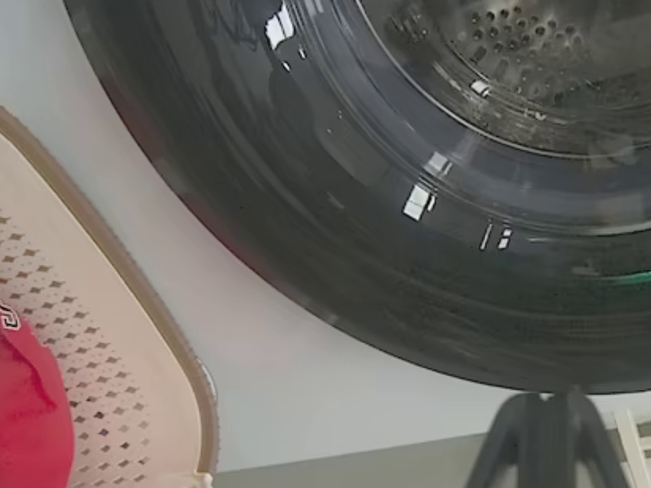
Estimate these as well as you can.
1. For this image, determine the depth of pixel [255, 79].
approximately 42.8 cm
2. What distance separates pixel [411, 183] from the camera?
approximately 45.5 cm
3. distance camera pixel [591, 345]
approximately 43.1 cm
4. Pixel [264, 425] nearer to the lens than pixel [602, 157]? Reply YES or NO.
NO
